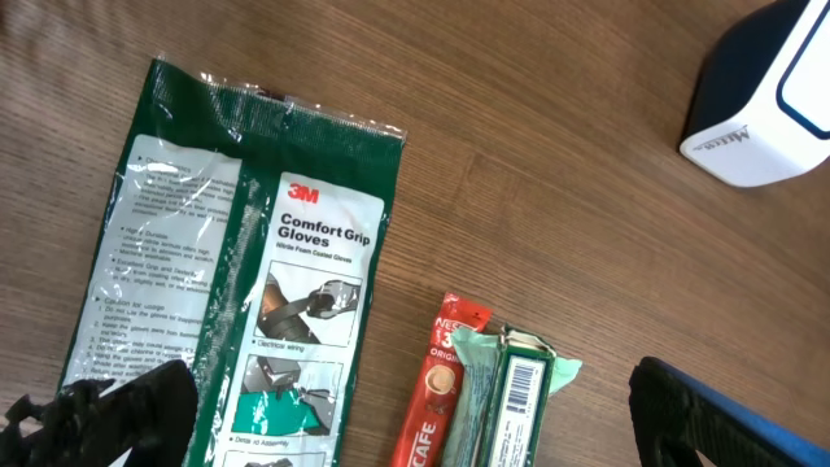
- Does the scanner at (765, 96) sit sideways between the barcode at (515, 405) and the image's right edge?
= yes
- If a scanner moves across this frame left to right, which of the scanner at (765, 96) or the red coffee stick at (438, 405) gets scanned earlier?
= the red coffee stick
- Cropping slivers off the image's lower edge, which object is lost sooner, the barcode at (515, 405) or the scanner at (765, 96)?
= the barcode
